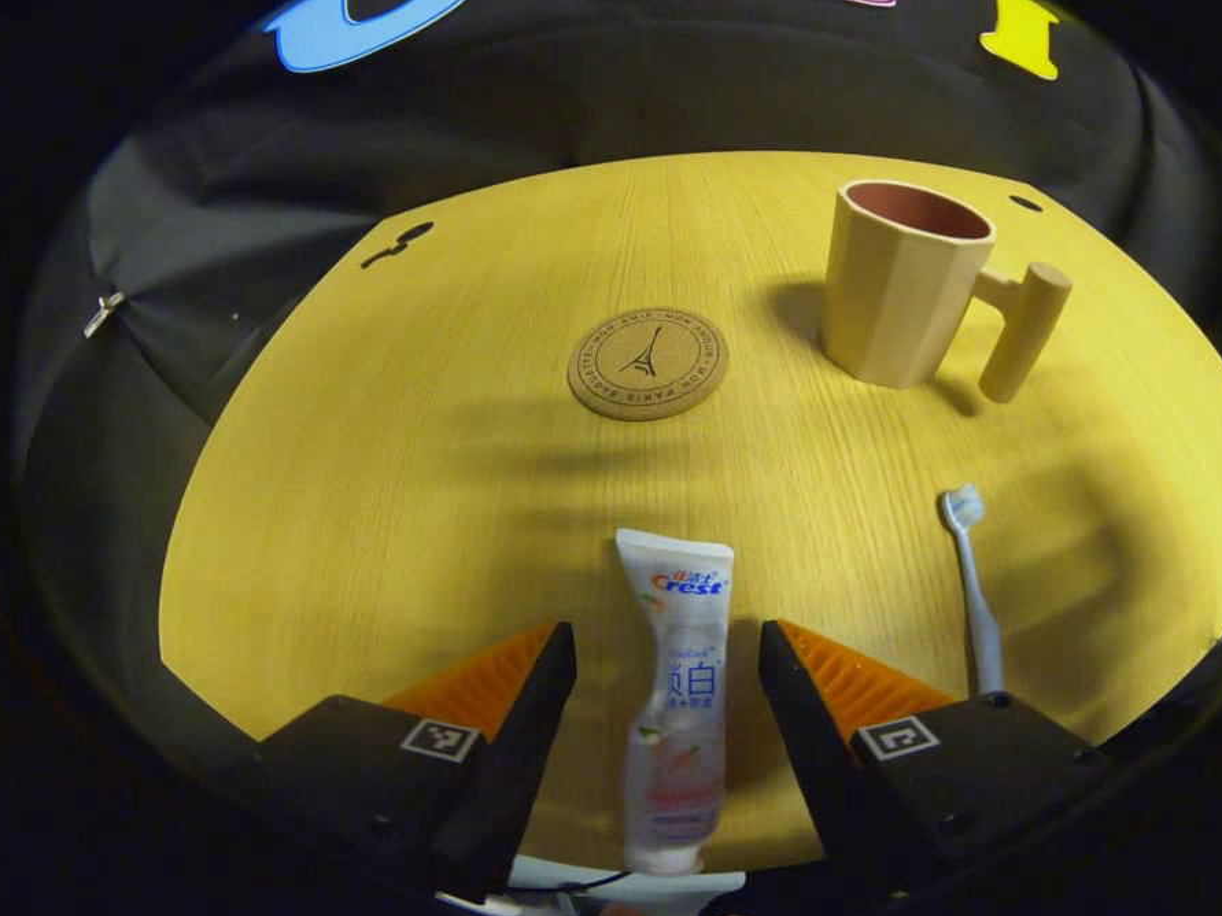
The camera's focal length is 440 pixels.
The real width of the round cork coaster is roughly nine centimetres.
